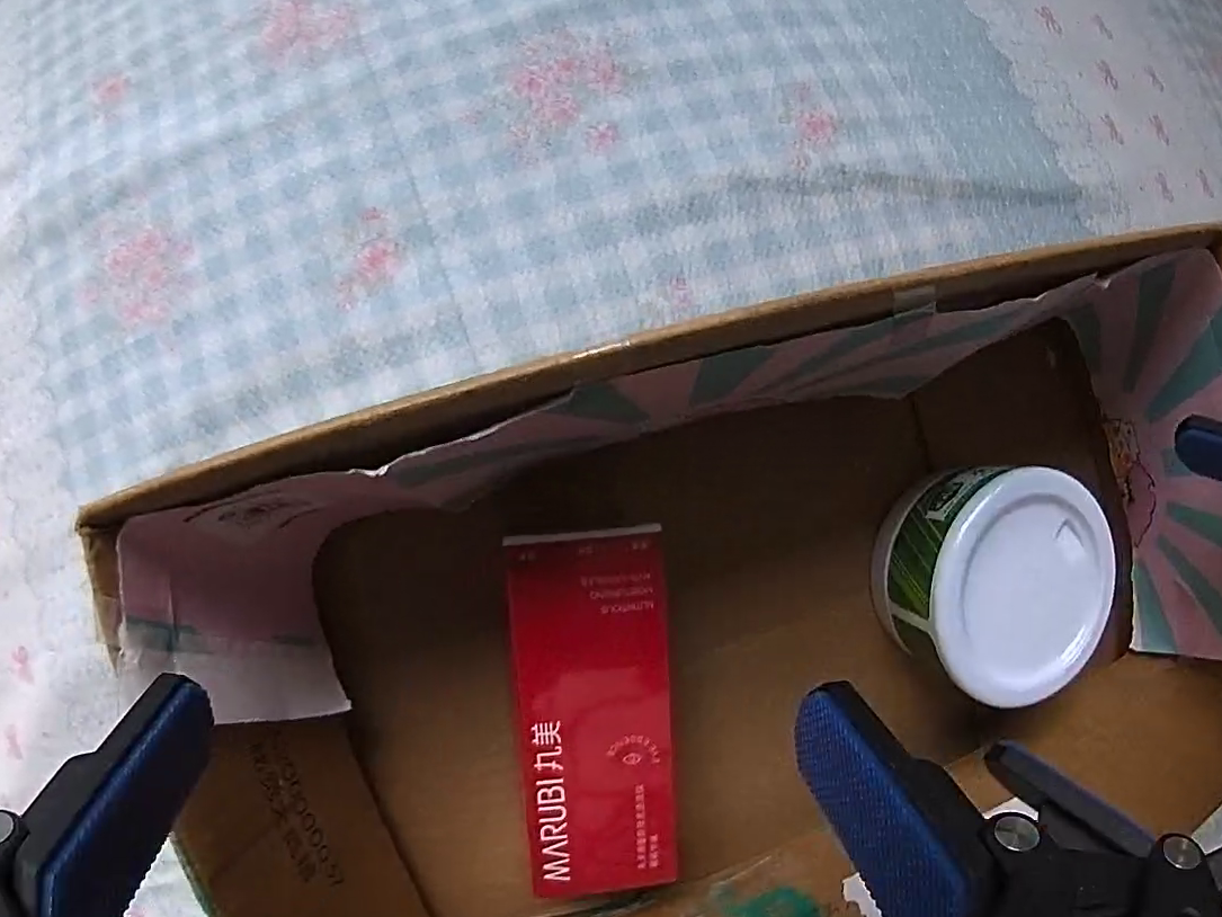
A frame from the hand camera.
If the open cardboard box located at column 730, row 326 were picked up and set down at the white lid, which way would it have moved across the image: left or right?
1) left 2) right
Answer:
2
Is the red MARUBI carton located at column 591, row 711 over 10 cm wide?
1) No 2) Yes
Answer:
1
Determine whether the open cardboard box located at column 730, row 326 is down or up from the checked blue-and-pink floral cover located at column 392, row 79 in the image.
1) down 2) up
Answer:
1
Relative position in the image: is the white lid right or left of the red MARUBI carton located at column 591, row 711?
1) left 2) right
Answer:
2
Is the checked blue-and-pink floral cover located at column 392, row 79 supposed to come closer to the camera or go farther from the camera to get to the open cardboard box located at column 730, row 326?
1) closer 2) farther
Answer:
1
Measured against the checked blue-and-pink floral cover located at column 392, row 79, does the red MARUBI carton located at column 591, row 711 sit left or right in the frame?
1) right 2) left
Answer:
1
